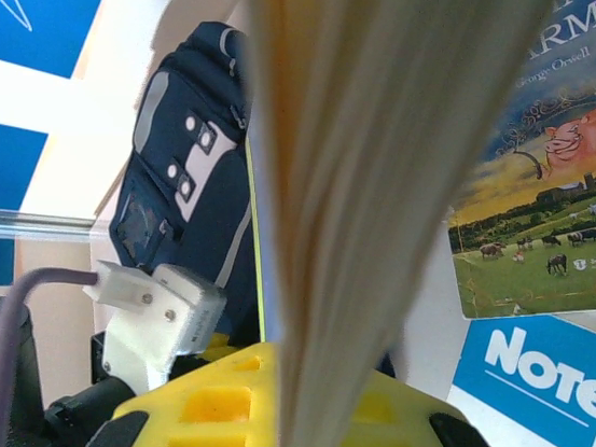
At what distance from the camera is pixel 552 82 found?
0.220 metres

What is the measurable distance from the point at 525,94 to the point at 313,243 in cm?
21.5

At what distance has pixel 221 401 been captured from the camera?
0.238 ft

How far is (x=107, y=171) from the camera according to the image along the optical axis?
2.525 ft

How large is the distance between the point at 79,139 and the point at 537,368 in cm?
69.9

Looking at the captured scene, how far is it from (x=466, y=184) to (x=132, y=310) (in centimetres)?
20.6

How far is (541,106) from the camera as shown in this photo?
0.224 meters

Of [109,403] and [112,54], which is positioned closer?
[109,403]

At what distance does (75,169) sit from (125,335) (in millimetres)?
610

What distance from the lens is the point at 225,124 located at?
1.252ft

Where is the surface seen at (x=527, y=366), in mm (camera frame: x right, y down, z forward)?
(123, 77, 231)

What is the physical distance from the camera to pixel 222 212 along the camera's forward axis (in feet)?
1.210

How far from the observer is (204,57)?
0.403 metres

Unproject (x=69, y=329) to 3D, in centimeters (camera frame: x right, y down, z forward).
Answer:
(-43.5, 20.1, 79.1)

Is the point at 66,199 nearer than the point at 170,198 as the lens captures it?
No

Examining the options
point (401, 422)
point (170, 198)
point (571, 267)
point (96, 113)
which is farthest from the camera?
point (96, 113)

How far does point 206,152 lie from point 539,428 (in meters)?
0.322

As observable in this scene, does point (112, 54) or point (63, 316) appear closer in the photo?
point (112, 54)

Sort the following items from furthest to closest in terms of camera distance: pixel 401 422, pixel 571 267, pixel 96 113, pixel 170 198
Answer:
pixel 96 113
pixel 170 198
pixel 571 267
pixel 401 422

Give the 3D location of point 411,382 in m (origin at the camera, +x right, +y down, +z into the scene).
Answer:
(0.075, 0.105, 0.283)

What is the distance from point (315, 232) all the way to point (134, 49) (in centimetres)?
58.9

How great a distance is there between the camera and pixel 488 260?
241 mm

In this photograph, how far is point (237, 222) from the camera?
1.164ft
